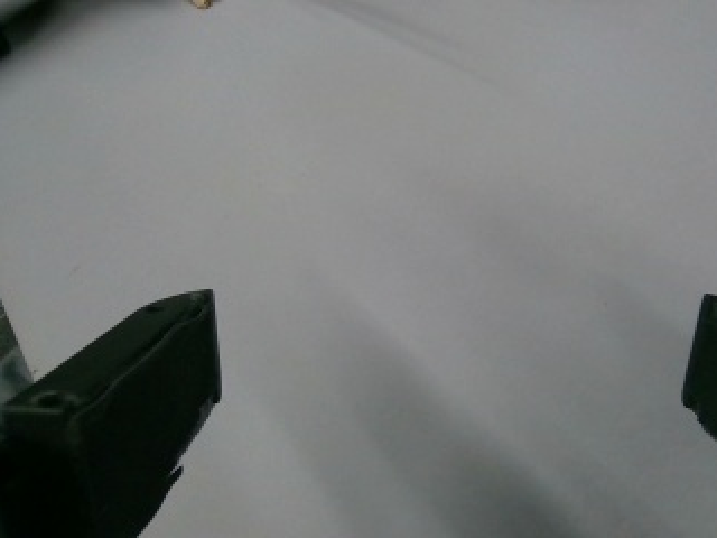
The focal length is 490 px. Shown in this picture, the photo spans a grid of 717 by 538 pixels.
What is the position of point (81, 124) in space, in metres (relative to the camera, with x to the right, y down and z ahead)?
(-0.155, -0.082, 0.288)

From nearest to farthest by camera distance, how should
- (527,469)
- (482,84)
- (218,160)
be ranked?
(527,469) < (482,84) < (218,160)

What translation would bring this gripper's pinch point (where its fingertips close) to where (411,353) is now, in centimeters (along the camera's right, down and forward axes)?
(-0.1, 2.1, 4.8)

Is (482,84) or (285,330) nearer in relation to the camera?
(285,330)

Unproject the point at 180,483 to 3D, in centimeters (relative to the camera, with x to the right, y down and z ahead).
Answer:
(-5.7, 6.9, 16.1)

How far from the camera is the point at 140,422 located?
2.72 inches

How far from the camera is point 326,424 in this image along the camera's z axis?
15.6 centimetres

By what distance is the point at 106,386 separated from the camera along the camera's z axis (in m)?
0.06

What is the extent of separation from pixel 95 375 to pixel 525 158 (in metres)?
0.16

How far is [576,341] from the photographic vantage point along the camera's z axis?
0.471ft

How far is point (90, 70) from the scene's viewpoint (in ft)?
1.04

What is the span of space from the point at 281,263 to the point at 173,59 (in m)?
0.18

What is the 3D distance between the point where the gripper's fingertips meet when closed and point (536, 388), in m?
0.05

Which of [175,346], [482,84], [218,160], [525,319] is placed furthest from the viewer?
[218,160]

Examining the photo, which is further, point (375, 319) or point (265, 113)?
point (265, 113)

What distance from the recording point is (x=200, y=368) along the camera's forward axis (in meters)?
0.09

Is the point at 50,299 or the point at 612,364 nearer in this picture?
the point at 612,364

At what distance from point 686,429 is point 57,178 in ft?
0.98

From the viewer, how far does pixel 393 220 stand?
0.617 feet

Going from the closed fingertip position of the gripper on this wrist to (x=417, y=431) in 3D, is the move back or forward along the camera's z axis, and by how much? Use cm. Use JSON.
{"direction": "forward", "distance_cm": 3.5}

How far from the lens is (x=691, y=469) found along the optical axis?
0.388 ft

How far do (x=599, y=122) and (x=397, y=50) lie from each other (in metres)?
0.11

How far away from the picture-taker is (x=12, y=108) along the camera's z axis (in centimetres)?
31.9

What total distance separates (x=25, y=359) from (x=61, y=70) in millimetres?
211

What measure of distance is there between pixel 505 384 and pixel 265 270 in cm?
10.1

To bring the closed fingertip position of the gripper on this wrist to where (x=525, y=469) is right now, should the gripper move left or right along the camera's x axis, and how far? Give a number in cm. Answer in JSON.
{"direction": "right", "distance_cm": 2.8}

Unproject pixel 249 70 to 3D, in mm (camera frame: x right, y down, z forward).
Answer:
(-58, -107, 267)
